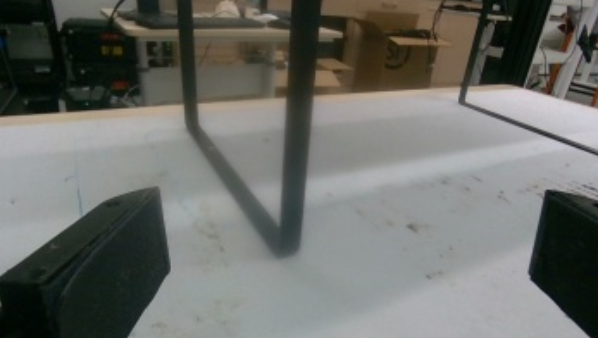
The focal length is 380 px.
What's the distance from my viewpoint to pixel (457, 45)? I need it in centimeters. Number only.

252

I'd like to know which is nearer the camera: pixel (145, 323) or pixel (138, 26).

pixel (145, 323)

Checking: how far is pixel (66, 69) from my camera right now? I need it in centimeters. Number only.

242

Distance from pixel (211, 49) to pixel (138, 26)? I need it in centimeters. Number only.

104

